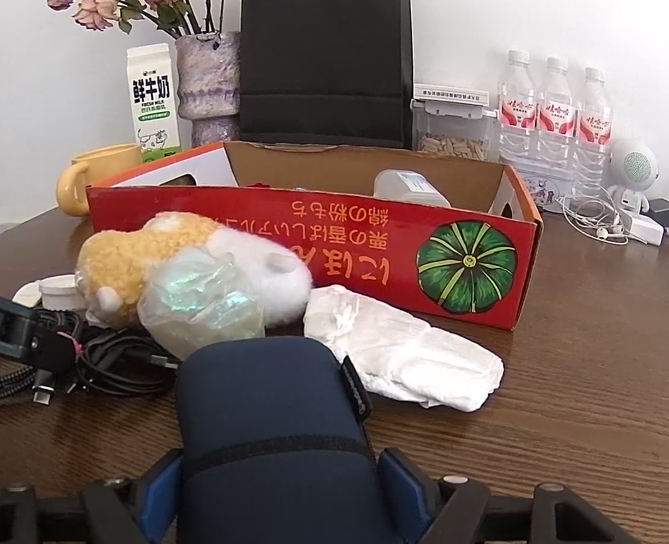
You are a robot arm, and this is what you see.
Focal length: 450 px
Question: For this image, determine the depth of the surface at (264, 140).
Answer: 672 millimetres.

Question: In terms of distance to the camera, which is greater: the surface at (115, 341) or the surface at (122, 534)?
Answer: The surface at (115, 341).

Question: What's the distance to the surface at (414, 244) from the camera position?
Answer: 258 millimetres.

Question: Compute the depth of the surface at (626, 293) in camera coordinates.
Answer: 334 millimetres.

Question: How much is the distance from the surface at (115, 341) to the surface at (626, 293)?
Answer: 393 millimetres.

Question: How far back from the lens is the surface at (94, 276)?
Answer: 206 millimetres.

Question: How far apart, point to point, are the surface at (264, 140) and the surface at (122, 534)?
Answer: 665 millimetres.

